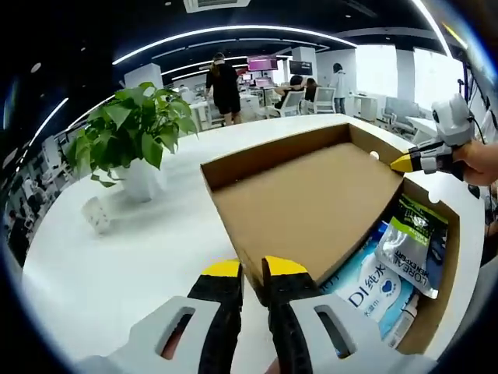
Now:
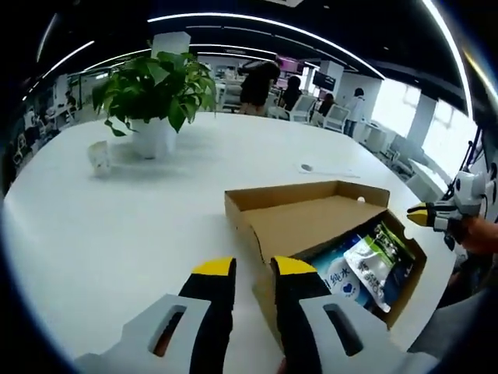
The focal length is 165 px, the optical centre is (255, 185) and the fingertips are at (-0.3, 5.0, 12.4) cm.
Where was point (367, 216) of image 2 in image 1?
[389, 195]
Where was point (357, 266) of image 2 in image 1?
[392, 259]
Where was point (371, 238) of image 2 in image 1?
[398, 219]
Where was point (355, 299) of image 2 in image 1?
[399, 296]
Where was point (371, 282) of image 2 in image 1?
[412, 271]
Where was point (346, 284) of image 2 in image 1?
[384, 282]
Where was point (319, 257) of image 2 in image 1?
[347, 263]
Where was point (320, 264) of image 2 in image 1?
[349, 270]
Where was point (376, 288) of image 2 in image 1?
[418, 276]
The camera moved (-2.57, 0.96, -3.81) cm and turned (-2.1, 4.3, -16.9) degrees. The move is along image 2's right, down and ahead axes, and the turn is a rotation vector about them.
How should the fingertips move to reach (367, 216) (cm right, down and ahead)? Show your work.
In image 1: (389, 195)
Lens distortion: too large to triangulate
Depth by eye ≈ 23.9 cm
Right of the camera ≈ 20.0 cm
Down from the camera ≈ 5.5 cm
From the fingertips = (right, down, depth) − fingertips = (20.0, 5.5, 23.9) − (-0.3, 5.0, 12.4) = (20.3, 0.5, 11.5) cm
If I closed now, would that point be between the fingertips? no
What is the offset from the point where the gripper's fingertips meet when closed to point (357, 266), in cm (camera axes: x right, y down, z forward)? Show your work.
In image 1: (392, 259)
Lens distortion: too large to triangulate
Depth by eye ≈ 17.4 cm
Right of the camera ≈ 14.1 cm
Down from the camera ≈ 11.1 cm
From the fingertips = (right, down, depth) − fingertips = (14.1, 11.1, 17.4) − (-0.3, 5.0, 12.4) = (14.4, 6.1, 5.0) cm
If I closed now, would that point be between the fingertips? no
